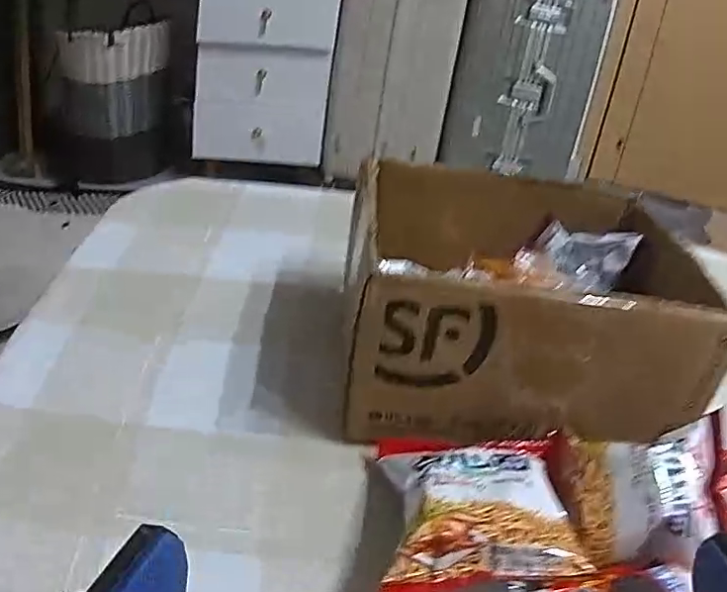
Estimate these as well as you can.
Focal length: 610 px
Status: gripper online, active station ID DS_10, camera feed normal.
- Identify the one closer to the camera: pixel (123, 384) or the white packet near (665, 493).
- The white packet near (665, 493).
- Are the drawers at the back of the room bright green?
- No, the drawers at the back are white.
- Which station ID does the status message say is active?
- The active station ID is DS_10.
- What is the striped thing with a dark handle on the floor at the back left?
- A basket
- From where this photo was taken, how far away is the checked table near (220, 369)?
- 0.374 m.
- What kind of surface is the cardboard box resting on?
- A table with a checked pattern
